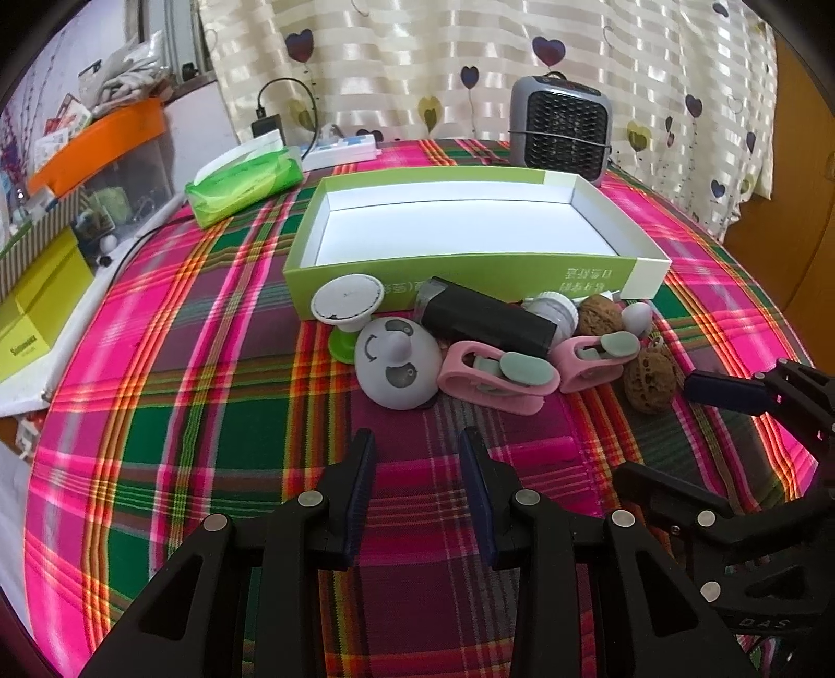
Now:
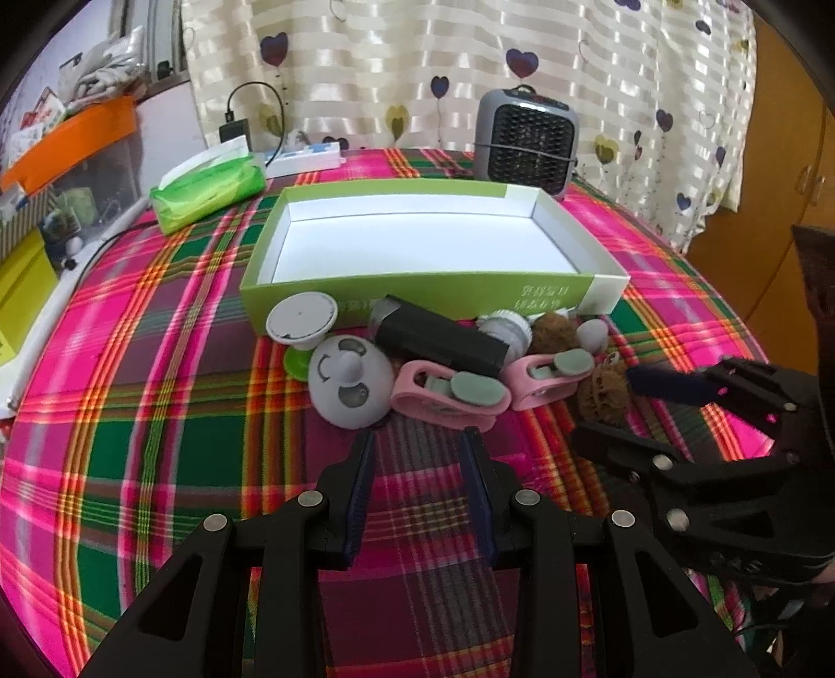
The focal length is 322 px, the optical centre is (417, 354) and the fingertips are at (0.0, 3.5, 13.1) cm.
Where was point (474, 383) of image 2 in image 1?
[522, 363]
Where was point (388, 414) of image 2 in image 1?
[436, 395]
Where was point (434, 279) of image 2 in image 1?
[479, 260]
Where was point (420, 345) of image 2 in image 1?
[468, 326]
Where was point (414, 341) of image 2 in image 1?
[462, 322]
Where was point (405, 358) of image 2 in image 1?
[453, 338]
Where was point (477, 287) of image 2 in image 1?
[522, 269]
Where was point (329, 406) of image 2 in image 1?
[376, 387]
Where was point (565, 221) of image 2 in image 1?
[605, 206]
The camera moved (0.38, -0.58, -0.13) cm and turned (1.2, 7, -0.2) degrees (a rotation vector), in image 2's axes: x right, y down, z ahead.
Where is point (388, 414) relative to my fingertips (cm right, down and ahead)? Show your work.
Same point in image 1: (436, 395)
Lens distortion: too large to triangulate
Depth by eye ~ 14.4 cm
Right of the camera = (x - centre x) * depth / focal length = (388 - 417) * 14.4 / 322 = -1.3 cm
Down from the camera = (y - centre y) * depth / focal length = (414 - 354) * 14.4 / 322 = 2.7 cm
From the fingertips = (right, down, depth) - fingertips = (-1.3, 2.7, 14.4) - (0.0, 3.5, 13.1) = (-1.3, -0.8, 1.3) cm
Between the fingers? no
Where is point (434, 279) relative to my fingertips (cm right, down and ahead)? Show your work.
Same point in image 1: (479, 260)
Lens distortion: too large to triangulate
Depth by eye ~ 15.9 cm
Right of the camera = (x - centre x) * depth / focal length = (434 - 417) * 15.9 / 322 = 0.8 cm
Down from the camera = (y - centre y) * depth / focal length = (279 - 354) * 15.9 / 322 = -3.7 cm
From the fingertips = (right, down, depth) - fingertips = (0.8, -3.7, 15.9) - (0.0, 3.5, 13.1) = (0.8, -7.2, 2.8) cm
Between the fingers? no
